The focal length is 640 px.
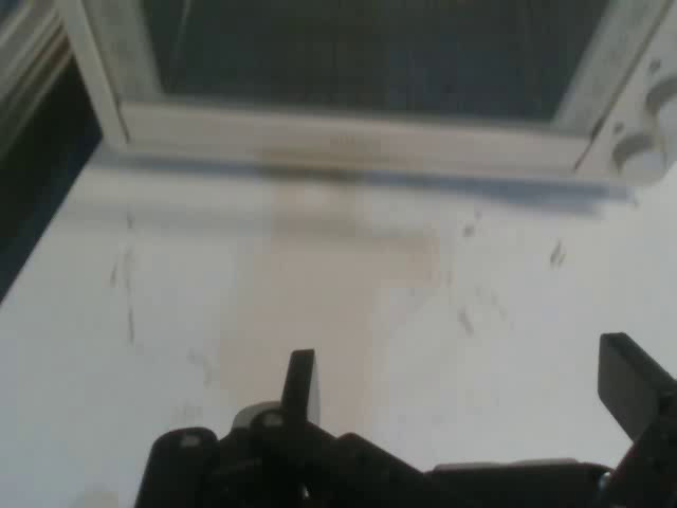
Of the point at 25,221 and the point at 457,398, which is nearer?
the point at 457,398

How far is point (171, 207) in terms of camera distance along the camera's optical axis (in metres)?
0.571

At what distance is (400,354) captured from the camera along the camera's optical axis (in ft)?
1.687

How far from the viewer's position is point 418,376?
506mm

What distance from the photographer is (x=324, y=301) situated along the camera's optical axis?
0.534m

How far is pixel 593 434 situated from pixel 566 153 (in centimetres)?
23.1

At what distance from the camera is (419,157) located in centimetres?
57.1

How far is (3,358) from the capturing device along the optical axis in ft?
1.604

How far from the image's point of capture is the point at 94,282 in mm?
528

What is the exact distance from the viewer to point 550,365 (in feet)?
1.700

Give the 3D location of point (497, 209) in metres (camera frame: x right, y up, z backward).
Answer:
(0.147, 0.041, -0.597)

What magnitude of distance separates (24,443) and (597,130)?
499mm

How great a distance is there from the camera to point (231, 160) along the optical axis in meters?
0.578

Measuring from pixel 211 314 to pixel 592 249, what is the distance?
0.343m

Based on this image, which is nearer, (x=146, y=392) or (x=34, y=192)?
(x=146, y=392)

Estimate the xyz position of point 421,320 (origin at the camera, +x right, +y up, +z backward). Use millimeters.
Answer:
(68, -56, -531)

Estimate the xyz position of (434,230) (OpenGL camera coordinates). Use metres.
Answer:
(0.086, 0.021, -0.580)

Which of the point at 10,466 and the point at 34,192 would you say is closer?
the point at 10,466

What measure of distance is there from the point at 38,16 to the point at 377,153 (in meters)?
0.443

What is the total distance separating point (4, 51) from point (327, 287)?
17.89 inches

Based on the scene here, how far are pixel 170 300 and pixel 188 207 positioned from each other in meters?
0.092
